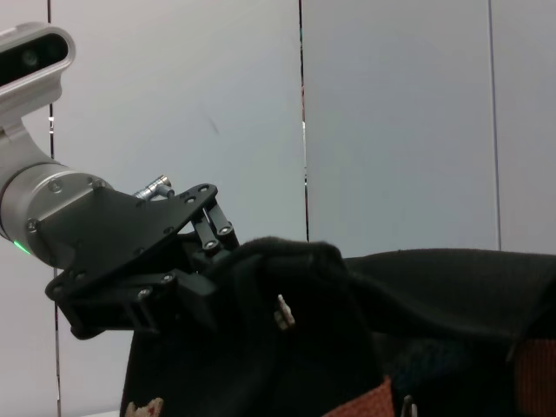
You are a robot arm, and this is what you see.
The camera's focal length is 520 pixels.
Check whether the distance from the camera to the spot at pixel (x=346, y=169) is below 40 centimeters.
no

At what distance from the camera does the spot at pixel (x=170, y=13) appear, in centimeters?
It's 78.8 centimeters away.

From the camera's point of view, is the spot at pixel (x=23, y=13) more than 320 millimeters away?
yes

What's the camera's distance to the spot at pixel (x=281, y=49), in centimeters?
The depth is 87.4 centimeters.

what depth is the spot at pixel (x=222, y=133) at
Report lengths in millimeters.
Looks like 836 millimeters.

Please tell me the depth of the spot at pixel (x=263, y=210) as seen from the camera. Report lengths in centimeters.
The depth is 87.5 centimeters.

